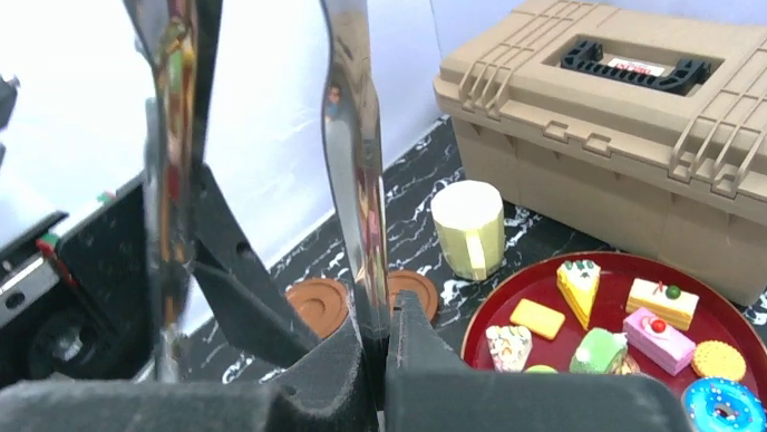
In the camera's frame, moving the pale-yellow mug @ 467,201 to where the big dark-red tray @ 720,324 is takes 26.7 cm right, 13.7 cm down and 5.8 cm back.
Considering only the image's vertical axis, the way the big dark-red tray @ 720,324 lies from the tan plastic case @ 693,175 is down.
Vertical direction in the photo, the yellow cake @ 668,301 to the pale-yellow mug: up.
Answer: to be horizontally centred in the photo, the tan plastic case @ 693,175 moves left.
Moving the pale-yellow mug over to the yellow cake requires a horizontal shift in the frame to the right.
